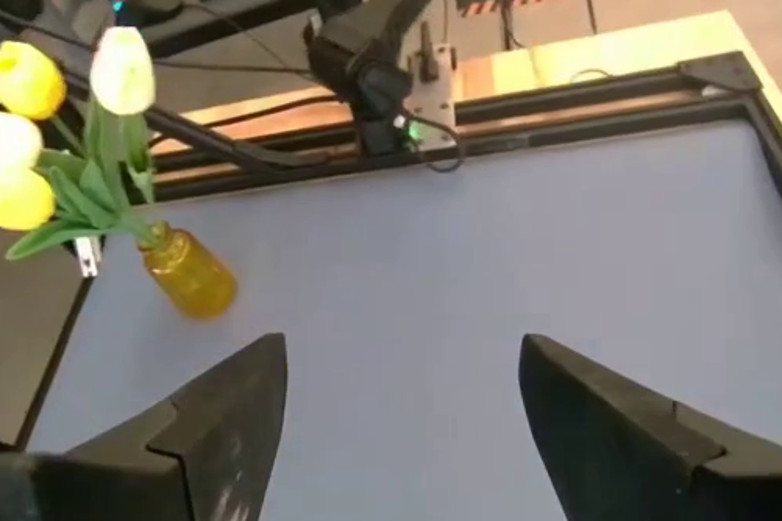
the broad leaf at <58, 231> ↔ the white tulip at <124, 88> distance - 12cm
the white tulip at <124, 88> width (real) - 3cm
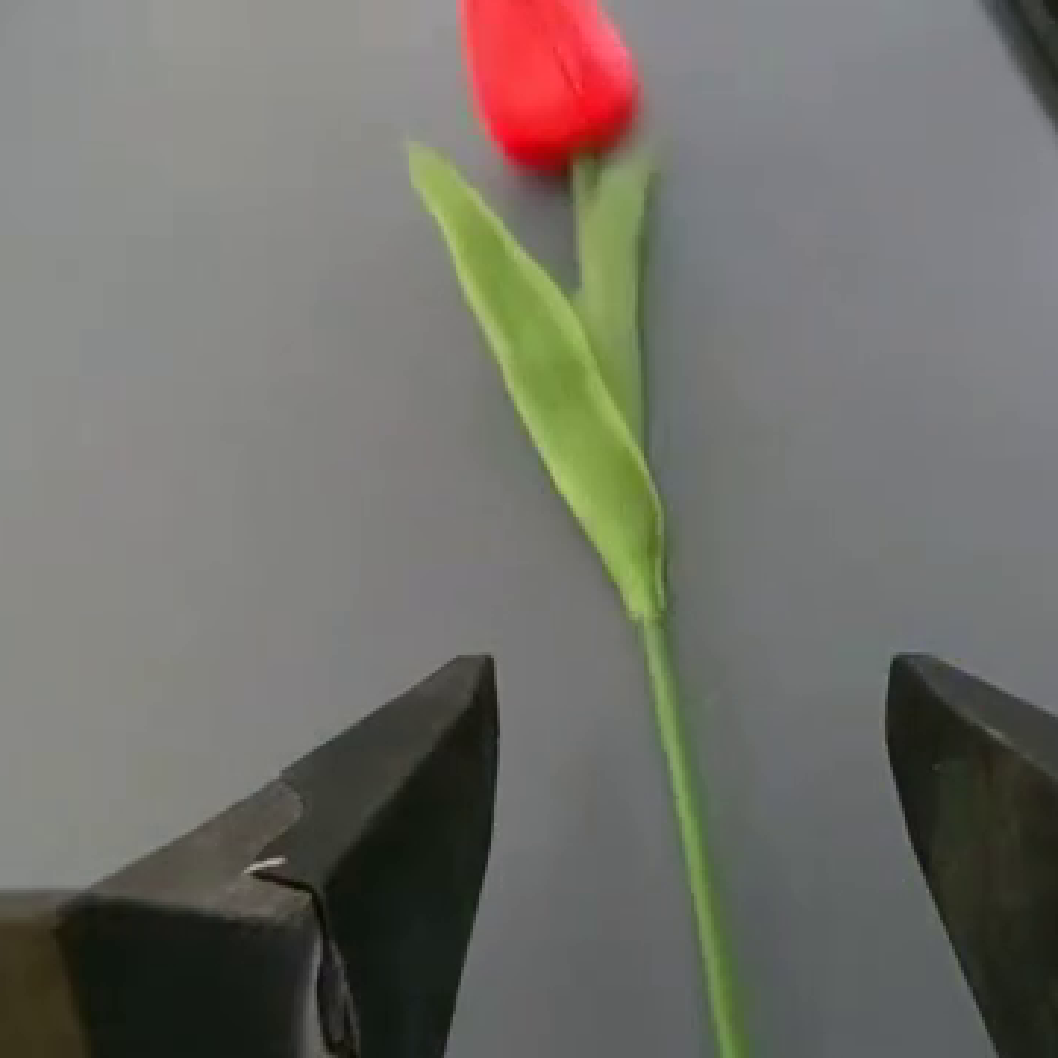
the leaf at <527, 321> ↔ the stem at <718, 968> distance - 11cm
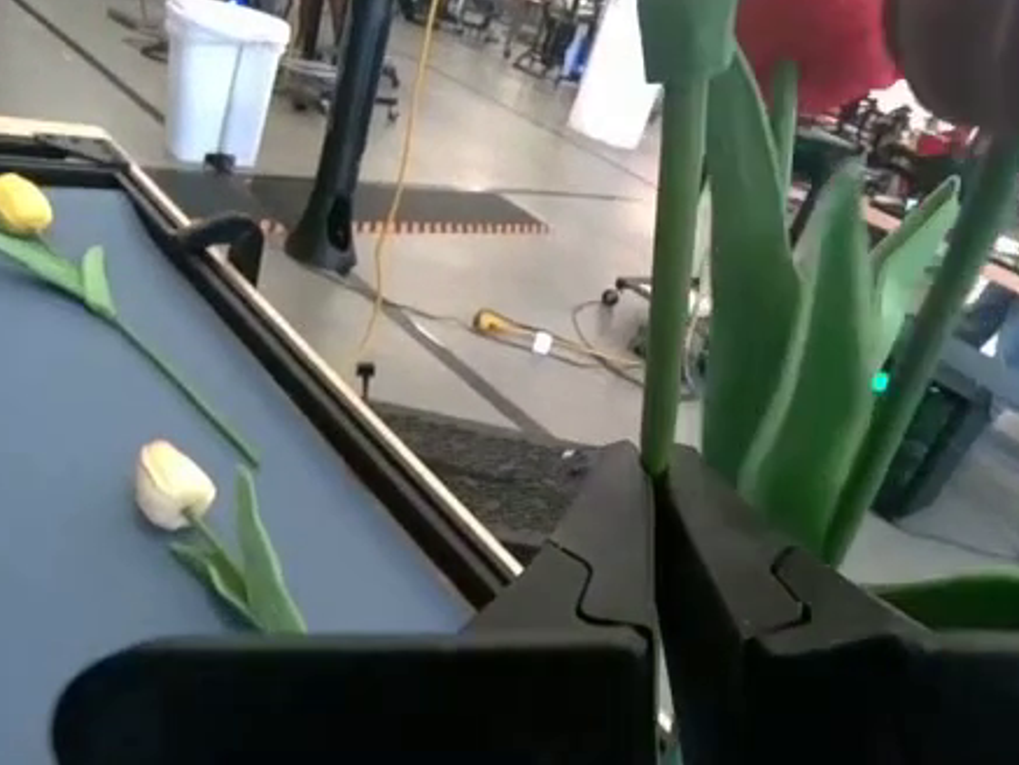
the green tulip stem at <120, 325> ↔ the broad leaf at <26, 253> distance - 9cm
